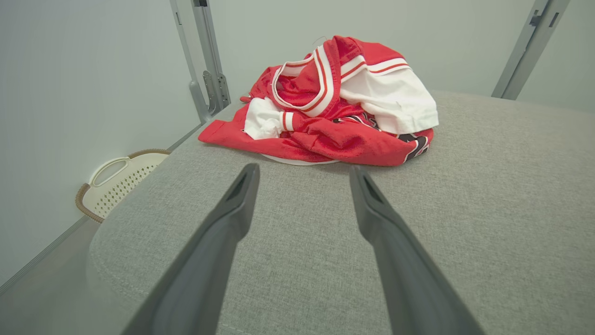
How far away does the garment at column 339, row 107 sit from the point where this was shot?
A. 17 in B. 27 in C. 10 in
-> C
Which is the more faraway one, the basket at column 118, row 178 or the surface at column 255, row 143?
A. the basket at column 118, row 178 B. the surface at column 255, row 143
-> A
Is the surface at column 301, row 233 more distant from the camera than 3.5 in?
A. No B. Yes
-> B
How far off is the surface at column 154, row 36 from whoever took this picture?
A. 24 in B. 38 in
-> A
please estimate depth for the surface at column 172, row 110
A. 12 in B. 18 in C. 28 in
-> C
What's the depth of the surface at column 489, row 137 in this frame?
A. 11 in B. 21 in C. 6 in D. 39 in
-> A
